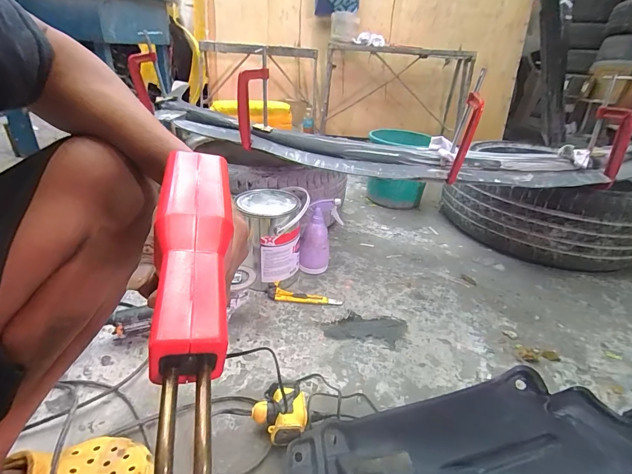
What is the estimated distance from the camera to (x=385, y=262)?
3.309 feet

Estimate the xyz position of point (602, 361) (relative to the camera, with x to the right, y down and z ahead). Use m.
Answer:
(0.605, 0.262, 0.711)

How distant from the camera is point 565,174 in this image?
84.5 centimetres

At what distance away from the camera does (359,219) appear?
1256 millimetres

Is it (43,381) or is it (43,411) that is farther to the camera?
(43,411)

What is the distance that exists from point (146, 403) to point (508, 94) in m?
2.76

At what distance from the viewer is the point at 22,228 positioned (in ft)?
0.98

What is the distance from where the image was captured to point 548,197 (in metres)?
0.94

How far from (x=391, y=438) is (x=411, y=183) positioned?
1.02 m

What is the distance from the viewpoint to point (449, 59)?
6.738 feet

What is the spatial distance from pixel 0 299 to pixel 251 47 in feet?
6.86

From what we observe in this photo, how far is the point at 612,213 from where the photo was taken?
36.29 inches

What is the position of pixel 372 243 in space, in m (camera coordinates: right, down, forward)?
(0.187, 0.022, 1.110)

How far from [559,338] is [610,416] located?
0.28 metres

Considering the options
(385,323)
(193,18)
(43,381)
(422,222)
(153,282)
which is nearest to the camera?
(153,282)

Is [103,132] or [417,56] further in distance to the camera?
[417,56]

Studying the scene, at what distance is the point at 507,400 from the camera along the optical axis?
487 millimetres

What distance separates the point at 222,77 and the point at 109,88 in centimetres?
219.7

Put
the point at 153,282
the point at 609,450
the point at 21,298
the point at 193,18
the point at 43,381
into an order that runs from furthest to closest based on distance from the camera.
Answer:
1. the point at 193,18
2. the point at 609,450
3. the point at 43,381
4. the point at 21,298
5. the point at 153,282

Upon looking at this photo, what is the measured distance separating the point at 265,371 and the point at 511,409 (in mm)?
405

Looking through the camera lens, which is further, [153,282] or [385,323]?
[385,323]

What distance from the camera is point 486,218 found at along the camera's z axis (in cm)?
109.1

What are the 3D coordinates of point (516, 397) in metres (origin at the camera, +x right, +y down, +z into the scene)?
(0.292, 0.233, 0.492)
